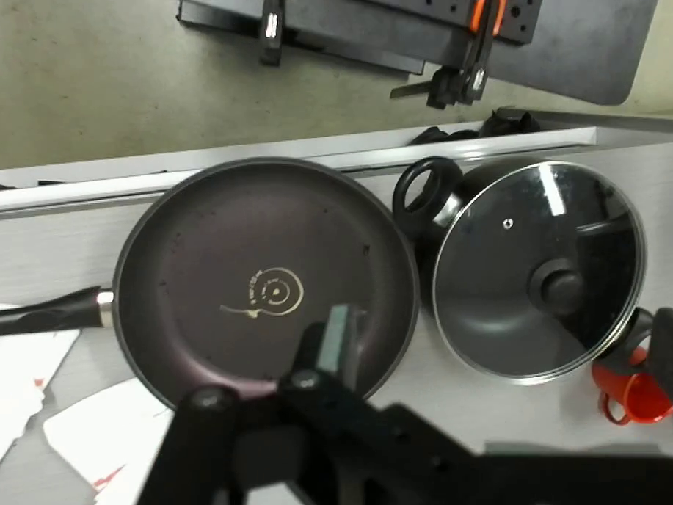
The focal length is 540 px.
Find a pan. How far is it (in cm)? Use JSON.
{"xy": [223, 235], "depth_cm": 57.8}
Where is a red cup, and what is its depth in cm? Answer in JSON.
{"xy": [638, 397], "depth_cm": 63.7}
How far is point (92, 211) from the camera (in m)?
0.569
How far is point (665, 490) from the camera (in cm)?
9.0
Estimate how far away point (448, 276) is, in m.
0.537
